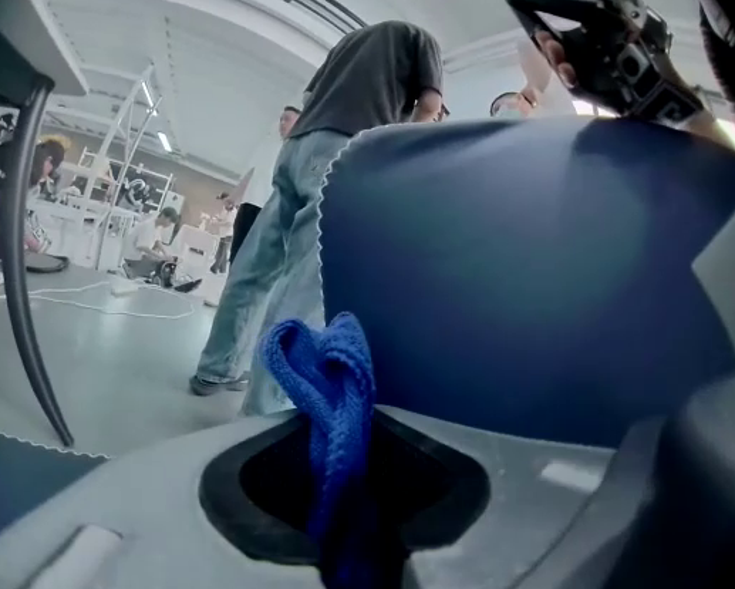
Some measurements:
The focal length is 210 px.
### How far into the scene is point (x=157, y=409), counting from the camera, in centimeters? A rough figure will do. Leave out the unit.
42

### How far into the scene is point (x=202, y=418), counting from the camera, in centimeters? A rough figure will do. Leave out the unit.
49

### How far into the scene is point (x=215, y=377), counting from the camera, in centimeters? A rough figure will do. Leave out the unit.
60

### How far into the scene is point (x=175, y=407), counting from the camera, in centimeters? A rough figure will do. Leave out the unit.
47

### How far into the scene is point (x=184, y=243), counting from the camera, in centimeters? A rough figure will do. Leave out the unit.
264

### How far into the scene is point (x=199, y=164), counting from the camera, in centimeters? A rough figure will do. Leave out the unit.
453

